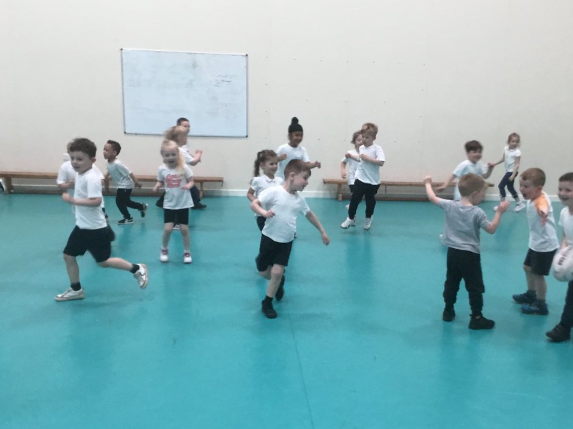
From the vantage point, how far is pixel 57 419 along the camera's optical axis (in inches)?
123

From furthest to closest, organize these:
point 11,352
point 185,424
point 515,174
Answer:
1. point 515,174
2. point 11,352
3. point 185,424

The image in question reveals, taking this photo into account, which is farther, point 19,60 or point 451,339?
point 19,60

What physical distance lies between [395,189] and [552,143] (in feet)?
11.0

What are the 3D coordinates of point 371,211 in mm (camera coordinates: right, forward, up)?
(1232, 7846, 47)

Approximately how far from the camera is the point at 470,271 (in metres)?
4.36

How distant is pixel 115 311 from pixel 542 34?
982 cm

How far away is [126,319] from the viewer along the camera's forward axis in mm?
4529

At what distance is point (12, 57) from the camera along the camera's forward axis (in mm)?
10236

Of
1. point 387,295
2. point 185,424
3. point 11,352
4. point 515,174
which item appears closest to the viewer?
point 185,424

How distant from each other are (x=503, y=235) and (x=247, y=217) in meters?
3.91

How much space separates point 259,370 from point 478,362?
157 centimetres

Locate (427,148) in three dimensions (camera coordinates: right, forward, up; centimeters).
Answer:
(285, 1090, 133)

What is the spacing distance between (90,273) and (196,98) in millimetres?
5545

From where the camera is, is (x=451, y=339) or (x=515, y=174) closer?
(x=451, y=339)

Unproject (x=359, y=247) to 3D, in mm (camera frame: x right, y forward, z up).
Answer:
(941, 6972, -426)

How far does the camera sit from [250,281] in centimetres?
556

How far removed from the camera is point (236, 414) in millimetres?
3176

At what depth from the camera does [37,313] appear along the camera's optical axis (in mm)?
4640

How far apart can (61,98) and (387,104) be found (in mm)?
6159

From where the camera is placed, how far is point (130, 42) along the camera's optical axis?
33.7 feet

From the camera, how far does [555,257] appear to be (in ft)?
13.7

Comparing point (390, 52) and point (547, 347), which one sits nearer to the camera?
point (547, 347)
